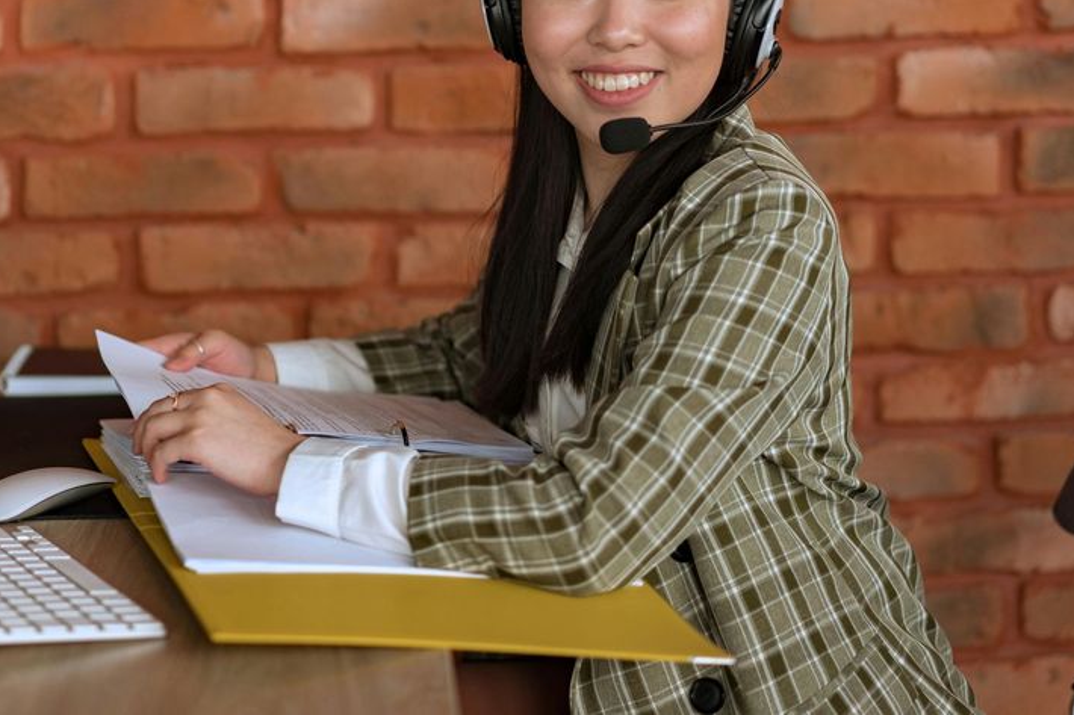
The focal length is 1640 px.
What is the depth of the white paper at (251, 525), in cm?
103.4
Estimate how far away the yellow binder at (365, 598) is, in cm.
94.0
